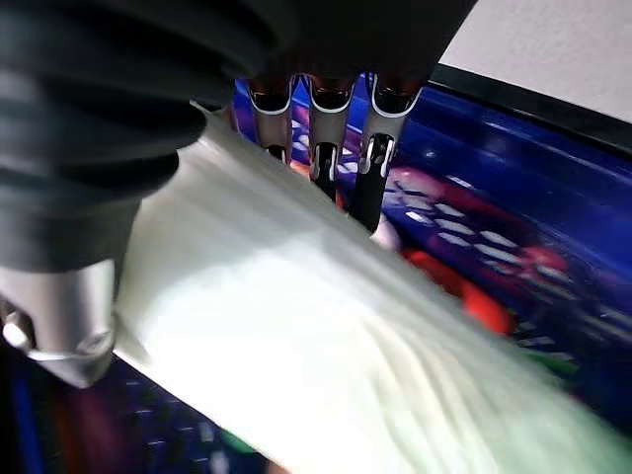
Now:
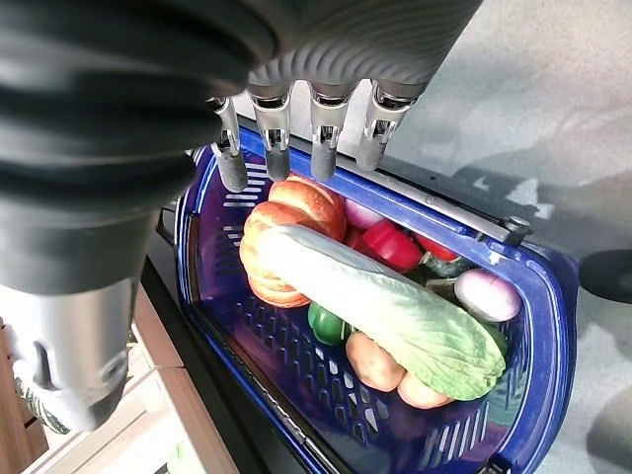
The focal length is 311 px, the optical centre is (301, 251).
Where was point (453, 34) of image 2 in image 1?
on the gripper
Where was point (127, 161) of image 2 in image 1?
on the gripper
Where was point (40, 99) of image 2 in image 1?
on the gripper
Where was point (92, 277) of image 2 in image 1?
on the gripper
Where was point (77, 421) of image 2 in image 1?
on the gripper
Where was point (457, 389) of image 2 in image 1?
out of view
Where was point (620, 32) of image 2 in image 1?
out of view
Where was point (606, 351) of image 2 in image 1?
out of view
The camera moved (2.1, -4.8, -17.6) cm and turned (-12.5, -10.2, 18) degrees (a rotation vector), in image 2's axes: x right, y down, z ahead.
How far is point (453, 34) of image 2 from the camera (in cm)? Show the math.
In image 1: it moves with the camera, so can't triangulate
Depth by eye ~ 8.1 cm
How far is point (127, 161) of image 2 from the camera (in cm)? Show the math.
In image 1: it moves with the camera, so can't triangulate
Depth by eye ~ 5.1 cm
